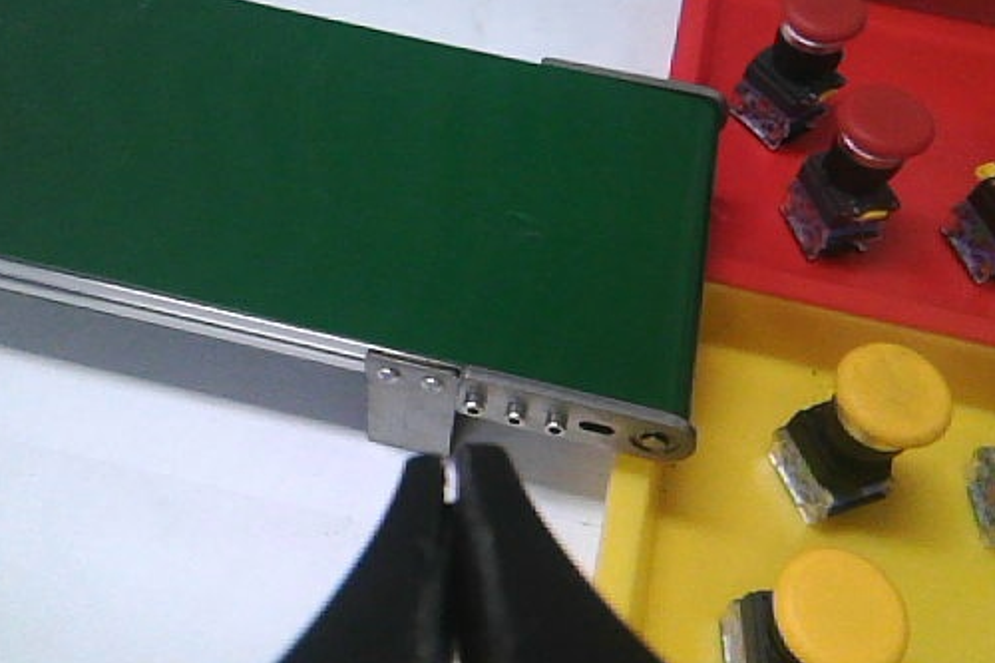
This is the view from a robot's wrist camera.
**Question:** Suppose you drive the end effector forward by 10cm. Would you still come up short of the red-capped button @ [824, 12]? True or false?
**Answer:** True

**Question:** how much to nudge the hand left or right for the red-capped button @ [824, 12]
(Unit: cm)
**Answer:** Right: 15.6cm

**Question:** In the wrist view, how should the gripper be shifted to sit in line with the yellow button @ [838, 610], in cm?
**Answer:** Right: 10.7cm, down: 12.1cm

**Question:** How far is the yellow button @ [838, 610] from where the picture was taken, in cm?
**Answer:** 28.1cm

